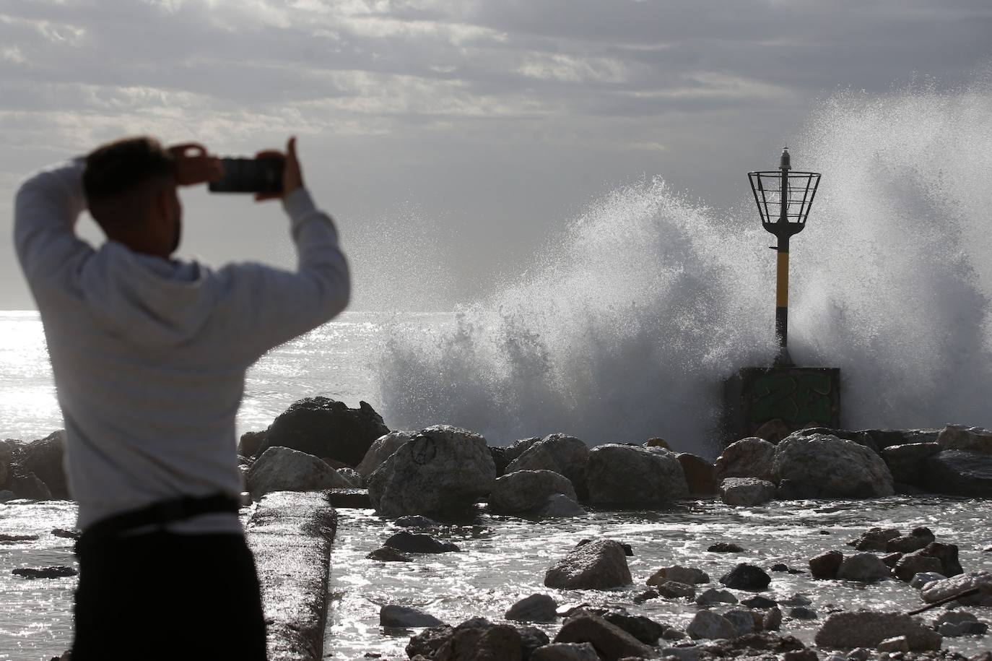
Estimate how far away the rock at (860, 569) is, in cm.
1282.0
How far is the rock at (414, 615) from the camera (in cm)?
1074.2
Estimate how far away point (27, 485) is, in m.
20.344
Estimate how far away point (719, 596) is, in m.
11.555
